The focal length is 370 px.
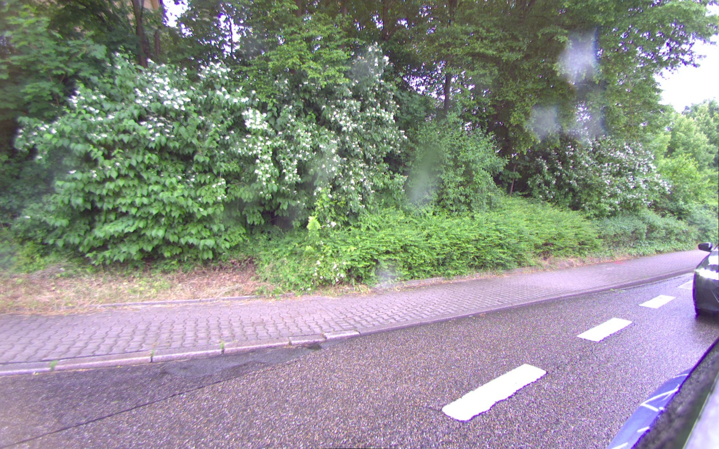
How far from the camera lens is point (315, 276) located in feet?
21.5

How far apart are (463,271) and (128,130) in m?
6.97

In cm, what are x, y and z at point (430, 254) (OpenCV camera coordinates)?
(158, 69, 774)

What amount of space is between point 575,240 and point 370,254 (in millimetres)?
7351

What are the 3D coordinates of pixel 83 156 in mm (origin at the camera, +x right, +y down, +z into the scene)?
(-4234, -956, 5807)

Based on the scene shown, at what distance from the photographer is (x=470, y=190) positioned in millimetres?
9157

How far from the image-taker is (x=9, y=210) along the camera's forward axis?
6.52 meters

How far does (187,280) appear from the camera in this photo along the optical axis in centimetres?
638

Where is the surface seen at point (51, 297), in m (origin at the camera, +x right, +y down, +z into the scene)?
(-4.38, 1.08, 5.37)

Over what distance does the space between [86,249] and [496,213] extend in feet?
27.5

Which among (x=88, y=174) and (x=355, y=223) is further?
(x=355, y=223)

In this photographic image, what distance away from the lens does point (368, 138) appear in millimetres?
8248

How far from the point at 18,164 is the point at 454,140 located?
9.30m

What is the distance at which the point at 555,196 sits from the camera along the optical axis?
13.3 m

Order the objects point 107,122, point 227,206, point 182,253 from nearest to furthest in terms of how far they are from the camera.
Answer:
point 107,122, point 182,253, point 227,206

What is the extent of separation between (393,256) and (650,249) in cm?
1154

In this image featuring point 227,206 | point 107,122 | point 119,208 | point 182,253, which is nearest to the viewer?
point 107,122

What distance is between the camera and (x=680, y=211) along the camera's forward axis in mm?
19455

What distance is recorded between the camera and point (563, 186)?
13506 millimetres

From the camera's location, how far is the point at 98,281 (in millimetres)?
6066

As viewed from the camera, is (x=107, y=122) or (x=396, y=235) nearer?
(x=107, y=122)

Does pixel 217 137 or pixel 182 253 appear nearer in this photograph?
pixel 217 137

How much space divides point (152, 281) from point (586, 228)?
11.6 m
